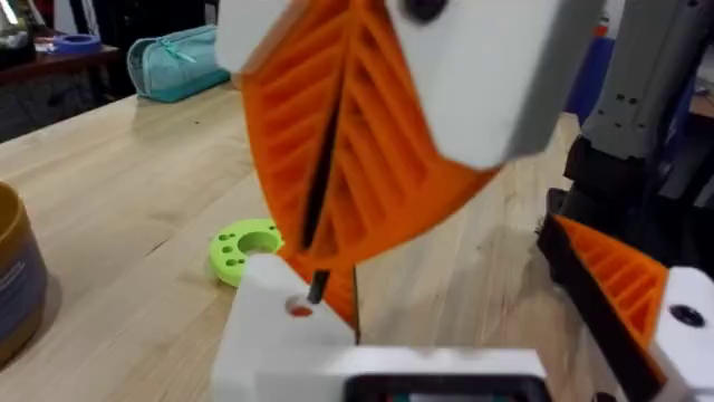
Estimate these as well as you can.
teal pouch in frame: Yes
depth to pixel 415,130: 10 cm
